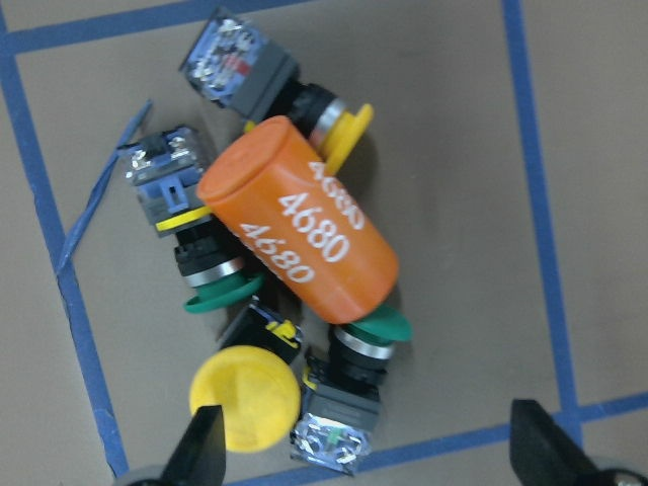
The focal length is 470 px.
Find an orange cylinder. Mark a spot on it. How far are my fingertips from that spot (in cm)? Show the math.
Where the fingertips would meet: pixel (363, 413), depth ≈ 16.0 cm
Orange cylinder: pixel (299, 234), depth ≈ 17.2 cm
Ahead = object depth − fingertip depth = 17.2 − 16.0 = 1.2 cm
Right of the fingertips ≈ -2.3 cm
Down from the fingertips ≈ -6.1 cm
Distance = √(ahead² + right² + down²) = √(1.2² + (-2.3)² + (-6.1)²) = 6.6 cm
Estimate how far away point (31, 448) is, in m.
0.237
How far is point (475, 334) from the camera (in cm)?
24.8
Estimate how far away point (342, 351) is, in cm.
21.5
